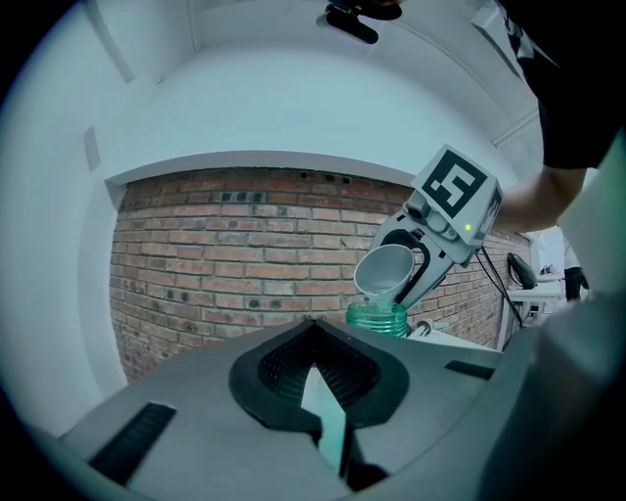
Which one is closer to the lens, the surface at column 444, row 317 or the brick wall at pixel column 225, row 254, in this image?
Going with the brick wall at pixel column 225, row 254.
